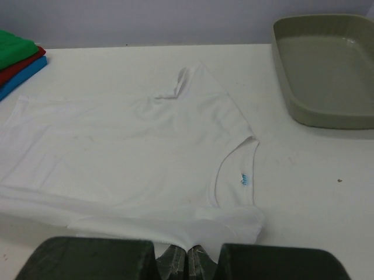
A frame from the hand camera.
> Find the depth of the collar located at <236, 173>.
about 35.8 cm
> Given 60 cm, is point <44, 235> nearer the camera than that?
yes
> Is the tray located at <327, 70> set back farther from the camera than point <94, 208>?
yes
